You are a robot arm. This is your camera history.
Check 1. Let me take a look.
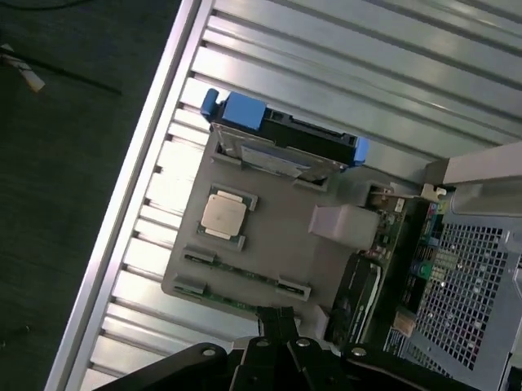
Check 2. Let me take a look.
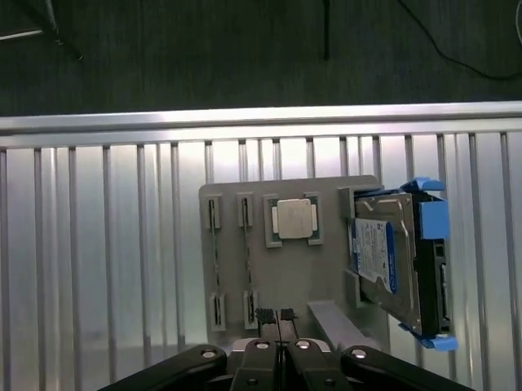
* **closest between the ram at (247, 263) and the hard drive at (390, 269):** the hard drive
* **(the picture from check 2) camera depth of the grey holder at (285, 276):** 36.7 cm
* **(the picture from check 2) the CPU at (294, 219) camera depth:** 35.6 cm
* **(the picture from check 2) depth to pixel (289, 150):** 38.0 cm
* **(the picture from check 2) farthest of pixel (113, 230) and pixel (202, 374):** pixel (113, 230)
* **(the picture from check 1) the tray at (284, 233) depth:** 36.9 cm
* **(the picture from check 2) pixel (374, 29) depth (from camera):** 127.9 cm
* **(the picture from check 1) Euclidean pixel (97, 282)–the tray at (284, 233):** 22.6 cm
